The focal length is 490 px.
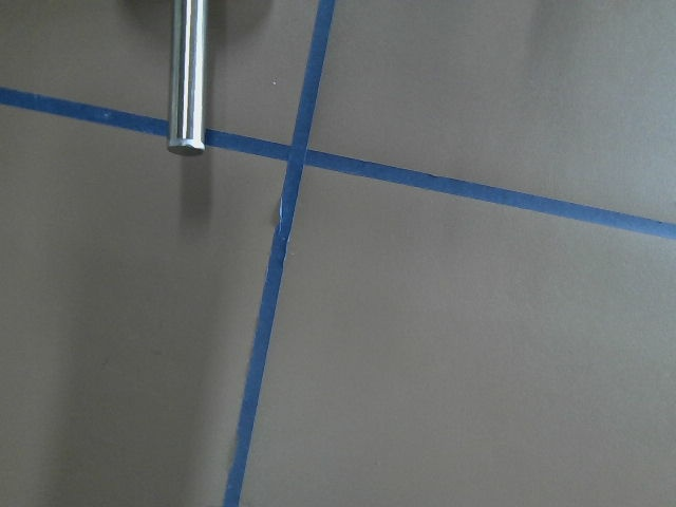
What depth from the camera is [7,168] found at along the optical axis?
0.294 meters

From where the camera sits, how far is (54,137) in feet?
0.969

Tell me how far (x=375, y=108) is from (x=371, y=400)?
0.614 feet

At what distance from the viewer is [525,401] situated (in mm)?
323

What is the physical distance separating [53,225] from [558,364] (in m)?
0.333

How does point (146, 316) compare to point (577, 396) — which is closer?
point (146, 316)

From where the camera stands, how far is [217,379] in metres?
0.307

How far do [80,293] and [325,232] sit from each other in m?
0.155

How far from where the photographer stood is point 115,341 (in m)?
0.302

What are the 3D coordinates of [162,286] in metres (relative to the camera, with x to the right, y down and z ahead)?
(-0.110, 0.022, 0.303)

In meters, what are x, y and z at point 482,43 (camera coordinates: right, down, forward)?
(0.092, -0.134, 0.314)

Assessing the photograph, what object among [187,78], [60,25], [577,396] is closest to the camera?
[187,78]

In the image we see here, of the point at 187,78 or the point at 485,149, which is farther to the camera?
the point at 485,149

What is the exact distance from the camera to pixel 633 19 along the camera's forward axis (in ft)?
1.054

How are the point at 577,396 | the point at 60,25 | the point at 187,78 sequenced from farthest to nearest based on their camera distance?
the point at 577,396, the point at 60,25, the point at 187,78

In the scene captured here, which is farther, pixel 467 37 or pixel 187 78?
pixel 467 37

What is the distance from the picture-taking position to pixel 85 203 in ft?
0.977

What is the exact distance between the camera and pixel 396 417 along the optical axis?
317mm

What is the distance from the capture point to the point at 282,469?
0.312m

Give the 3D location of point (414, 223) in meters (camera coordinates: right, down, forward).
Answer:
(0.048, -0.018, 0.314)

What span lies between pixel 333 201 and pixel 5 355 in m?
0.221

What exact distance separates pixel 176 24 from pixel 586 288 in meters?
0.295

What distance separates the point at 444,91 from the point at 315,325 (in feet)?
0.561
